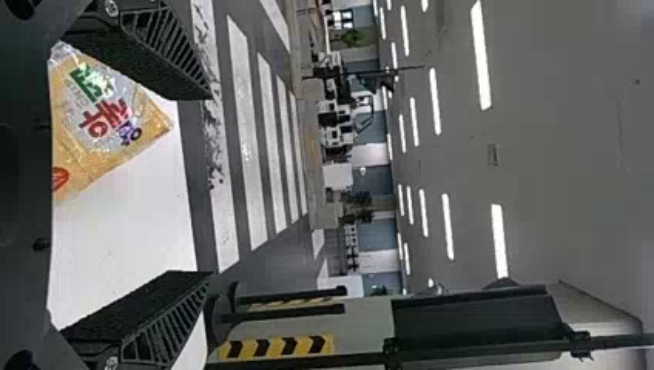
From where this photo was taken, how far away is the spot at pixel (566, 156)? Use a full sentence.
The spot at pixel (566, 156) is at a depth of 2590 millimeters.
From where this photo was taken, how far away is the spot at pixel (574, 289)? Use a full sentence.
The spot at pixel (574, 289) is at a depth of 2613 millimeters.
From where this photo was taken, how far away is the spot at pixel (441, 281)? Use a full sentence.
The spot at pixel (441, 281) is at a depth of 7167 millimeters.
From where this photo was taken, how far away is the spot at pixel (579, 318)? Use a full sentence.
The spot at pixel (579, 318) is at a depth of 2142 millimeters.
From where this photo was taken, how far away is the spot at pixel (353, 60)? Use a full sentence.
The spot at pixel (353, 60) is at a depth of 14971 millimeters.
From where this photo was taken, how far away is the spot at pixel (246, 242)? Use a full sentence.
The spot at pixel (246, 242) is at a depth of 3032 millimeters.
